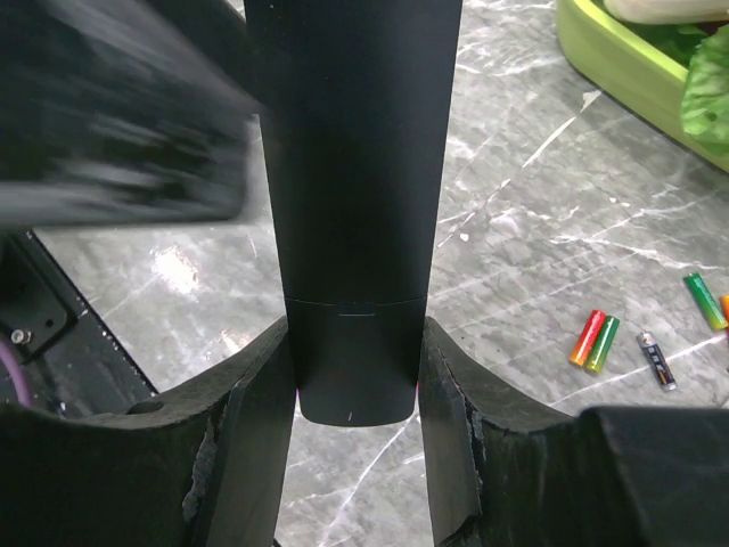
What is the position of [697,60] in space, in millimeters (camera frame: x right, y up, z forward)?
(201, 130, 274)

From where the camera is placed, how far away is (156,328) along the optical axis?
0.353 metres

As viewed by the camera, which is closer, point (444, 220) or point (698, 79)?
point (698, 79)

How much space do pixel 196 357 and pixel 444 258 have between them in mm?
208

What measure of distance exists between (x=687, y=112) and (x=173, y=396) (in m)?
0.332

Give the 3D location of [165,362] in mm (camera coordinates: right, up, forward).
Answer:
(-161, -72, 347)

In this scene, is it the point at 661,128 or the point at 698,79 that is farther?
the point at 661,128

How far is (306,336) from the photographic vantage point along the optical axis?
129 mm

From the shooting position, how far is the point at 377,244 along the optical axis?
110 mm

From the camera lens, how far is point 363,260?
4.42 inches

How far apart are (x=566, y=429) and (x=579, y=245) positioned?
13.38 inches

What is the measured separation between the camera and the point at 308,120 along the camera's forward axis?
9.3cm

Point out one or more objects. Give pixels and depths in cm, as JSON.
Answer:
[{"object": "black remote control", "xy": [354, 170], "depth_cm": 10.0}]

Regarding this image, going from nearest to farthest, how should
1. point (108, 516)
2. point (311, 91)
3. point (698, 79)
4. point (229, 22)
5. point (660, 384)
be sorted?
point (108, 516) < point (311, 91) < point (229, 22) < point (698, 79) < point (660, 384)

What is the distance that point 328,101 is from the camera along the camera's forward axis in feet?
0.300

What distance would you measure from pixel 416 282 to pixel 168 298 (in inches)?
11.61

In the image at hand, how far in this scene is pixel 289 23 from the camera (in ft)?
0.269

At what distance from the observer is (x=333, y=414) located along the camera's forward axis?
14.3 centimetres
